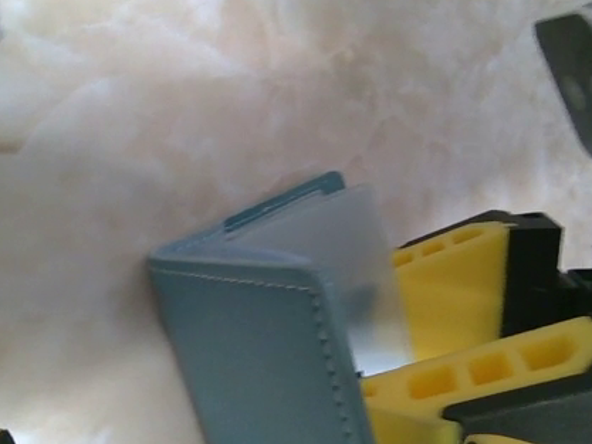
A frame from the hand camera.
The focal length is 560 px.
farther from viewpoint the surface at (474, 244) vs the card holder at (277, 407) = the surface at (474, 244)
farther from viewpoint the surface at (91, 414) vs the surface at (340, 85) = the surface at (340, 85)
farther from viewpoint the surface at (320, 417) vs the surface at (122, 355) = the surface at (122, 355)
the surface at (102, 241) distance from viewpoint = 14.0 centimetres
